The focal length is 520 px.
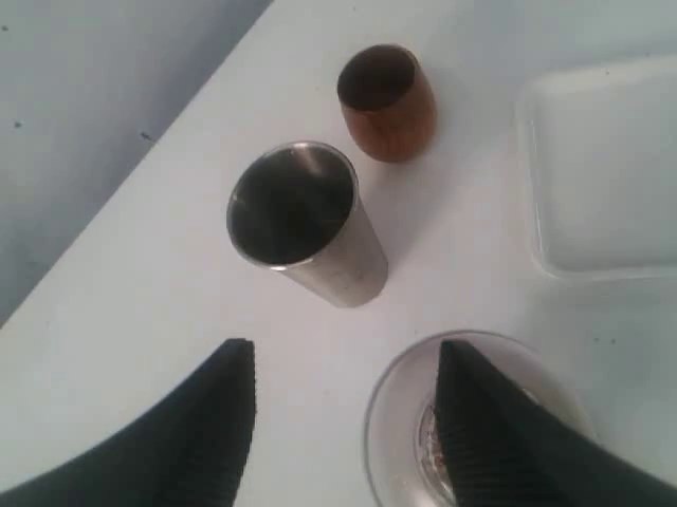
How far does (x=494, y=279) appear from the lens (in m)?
0.396

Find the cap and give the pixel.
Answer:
(394, 417)

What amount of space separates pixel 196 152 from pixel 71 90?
13.5 cm

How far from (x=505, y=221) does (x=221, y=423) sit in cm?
35.7

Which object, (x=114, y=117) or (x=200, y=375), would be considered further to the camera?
(x=114, y=117)

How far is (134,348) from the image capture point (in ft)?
1.601

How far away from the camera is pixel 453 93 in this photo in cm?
48.2

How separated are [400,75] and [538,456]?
0.385 metres

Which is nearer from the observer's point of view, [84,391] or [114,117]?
[84,391]

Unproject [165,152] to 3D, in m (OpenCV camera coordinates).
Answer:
(-0.194, -0.088, 0.590)

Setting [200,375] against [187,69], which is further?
[187,69]

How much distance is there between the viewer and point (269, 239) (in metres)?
0.371

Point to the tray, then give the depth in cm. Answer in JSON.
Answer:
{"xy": [603, 169], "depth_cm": 40.1}

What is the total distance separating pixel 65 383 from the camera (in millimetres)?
499

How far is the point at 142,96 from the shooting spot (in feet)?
1.964

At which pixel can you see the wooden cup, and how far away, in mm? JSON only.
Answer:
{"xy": [386, 100], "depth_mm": 430}

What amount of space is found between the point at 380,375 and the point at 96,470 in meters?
0.345

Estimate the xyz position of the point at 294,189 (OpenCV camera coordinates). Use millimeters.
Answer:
(-31, -30, 381)

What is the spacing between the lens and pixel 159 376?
1.525 ft

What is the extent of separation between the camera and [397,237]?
440 mm
